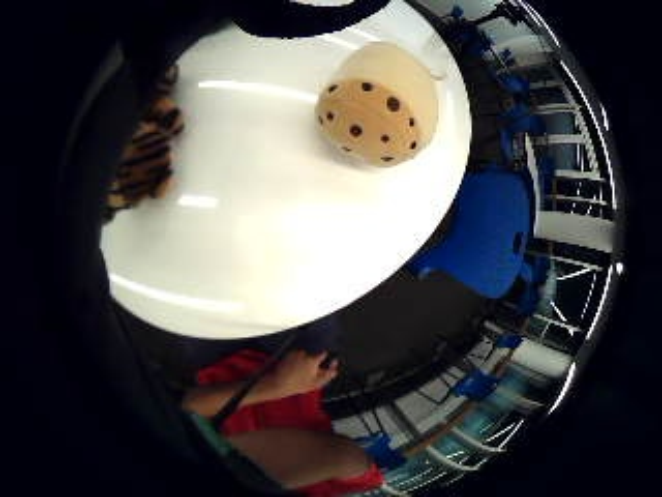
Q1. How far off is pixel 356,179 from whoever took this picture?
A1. 16.6 cm

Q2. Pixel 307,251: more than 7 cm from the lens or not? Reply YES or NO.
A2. YES

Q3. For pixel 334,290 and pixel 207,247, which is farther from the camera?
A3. pixel 334,290

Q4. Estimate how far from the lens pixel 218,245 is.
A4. 12.9 cm

